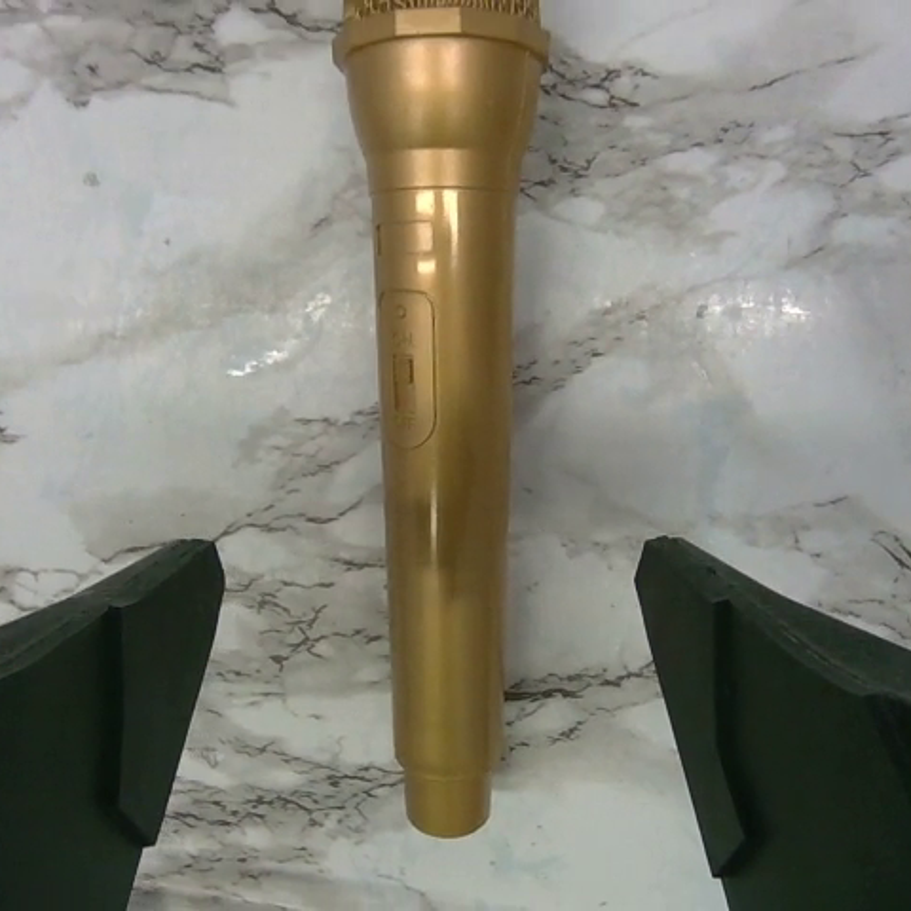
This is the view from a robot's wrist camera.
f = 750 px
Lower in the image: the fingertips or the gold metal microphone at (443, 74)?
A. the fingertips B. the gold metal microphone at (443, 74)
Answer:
A. the fingertips
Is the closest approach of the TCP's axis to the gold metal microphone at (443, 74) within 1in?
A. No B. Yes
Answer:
A. No
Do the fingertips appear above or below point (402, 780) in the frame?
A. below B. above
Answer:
B. above
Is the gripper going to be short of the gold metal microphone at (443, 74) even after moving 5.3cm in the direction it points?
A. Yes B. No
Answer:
A. Yes
